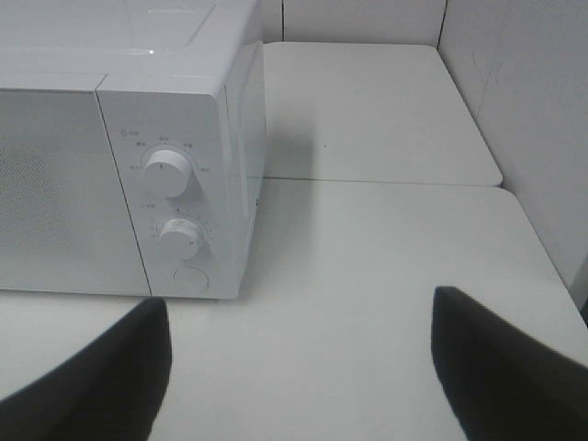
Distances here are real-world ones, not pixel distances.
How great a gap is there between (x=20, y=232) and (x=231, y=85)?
0.247 meters

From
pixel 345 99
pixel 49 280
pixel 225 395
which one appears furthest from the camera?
pixel 345 99

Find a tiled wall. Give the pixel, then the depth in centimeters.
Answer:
(514,83), 68.0 centimeters

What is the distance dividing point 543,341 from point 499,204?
0.743ft

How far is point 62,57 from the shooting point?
0.386 metres

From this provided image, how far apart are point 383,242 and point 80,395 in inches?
21.02

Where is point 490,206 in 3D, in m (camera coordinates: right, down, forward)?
(0.275, 0.004, 0.651)

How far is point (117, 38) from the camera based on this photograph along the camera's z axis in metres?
0.425

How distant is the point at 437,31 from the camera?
108.3 cm

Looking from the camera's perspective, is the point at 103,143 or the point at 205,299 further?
the point at 205,299

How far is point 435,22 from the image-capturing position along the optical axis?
107.0 cm

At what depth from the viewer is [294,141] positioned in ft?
2.523

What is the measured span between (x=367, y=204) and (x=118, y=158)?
0.363 metres

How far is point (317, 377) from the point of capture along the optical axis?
0.441 meters

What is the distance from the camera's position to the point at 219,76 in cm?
37.0

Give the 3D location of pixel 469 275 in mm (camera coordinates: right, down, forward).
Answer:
(208, 85, 549)

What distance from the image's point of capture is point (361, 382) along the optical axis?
0.439m

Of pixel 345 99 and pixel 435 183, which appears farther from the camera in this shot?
pixel 345 99
